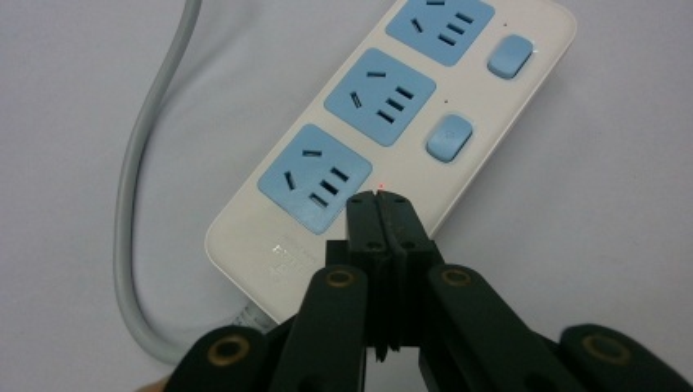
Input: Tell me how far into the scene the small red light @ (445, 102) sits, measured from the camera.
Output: 138 mm
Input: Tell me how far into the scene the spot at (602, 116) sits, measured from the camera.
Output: 157 mm
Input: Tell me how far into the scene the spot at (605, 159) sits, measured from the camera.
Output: 152 mm
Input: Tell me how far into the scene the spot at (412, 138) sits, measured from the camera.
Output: 136 mm
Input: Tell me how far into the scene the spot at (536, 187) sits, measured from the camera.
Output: 153 mm
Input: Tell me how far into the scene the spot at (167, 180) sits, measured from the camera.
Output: 182 mm
